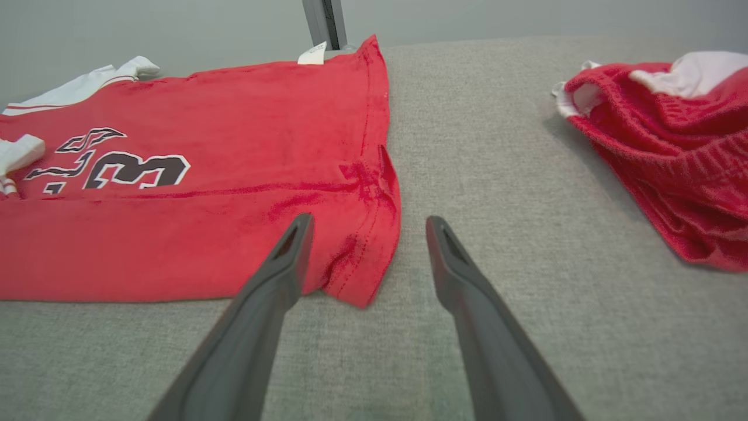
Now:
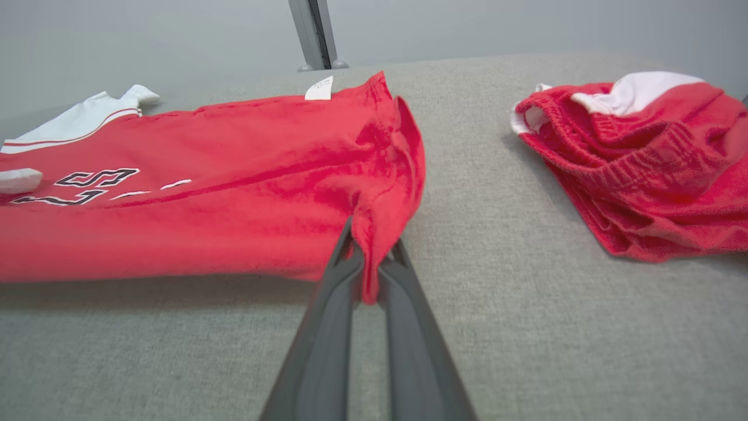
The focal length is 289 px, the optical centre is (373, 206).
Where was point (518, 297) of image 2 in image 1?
[578, 313]
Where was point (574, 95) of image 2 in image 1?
[632, 72]
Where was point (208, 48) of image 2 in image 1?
[212, 31]
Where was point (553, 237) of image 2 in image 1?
[614, 239]
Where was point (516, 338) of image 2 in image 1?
[579, 365]
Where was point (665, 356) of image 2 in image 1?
out of view
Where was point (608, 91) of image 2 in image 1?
[668, 70]
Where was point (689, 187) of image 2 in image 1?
out of view
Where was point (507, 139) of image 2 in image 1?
[549, 124]
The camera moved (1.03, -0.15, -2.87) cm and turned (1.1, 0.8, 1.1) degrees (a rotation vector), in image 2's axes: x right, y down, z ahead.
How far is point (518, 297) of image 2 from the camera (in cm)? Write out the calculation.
Same point in image 1: (578, 313)
Lens distortion: small
With the camera's turn undone = (578, 313) rotated by (-1.1, -0.8, -1.1) degrees = (575, 314)
Shift in x = 575 − 518 = 57 px
Pixels from centre = 575 − 373 = 202 px
Depth = (focal length × move right − pixels from centre × move ahead) ÷ shift = (289 × 1.03 − 202 × (-2.87)) ÷ 57 = (297.67 − (-579.74)) ÷ 57 = 877.41 ÷ 57 = 15.4 cm
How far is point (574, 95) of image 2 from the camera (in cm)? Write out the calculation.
Same point in image 1: (632, 72)
Lens distortion: too large to triangulate
Estimated depth ≈ 19.3 cm
